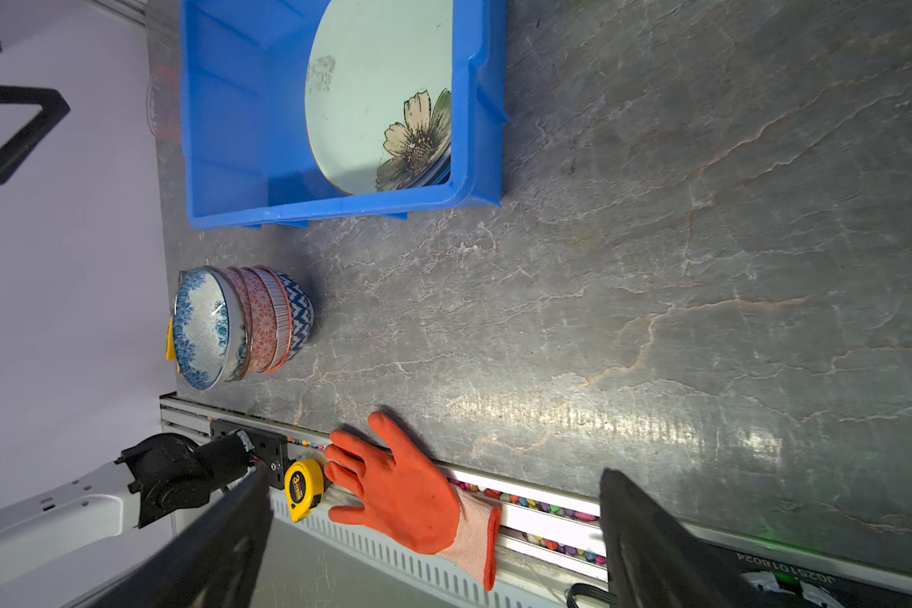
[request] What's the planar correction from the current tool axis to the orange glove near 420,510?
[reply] left by 1.2 cm and down by 25.9 cm
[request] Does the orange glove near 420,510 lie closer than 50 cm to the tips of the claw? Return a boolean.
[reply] true
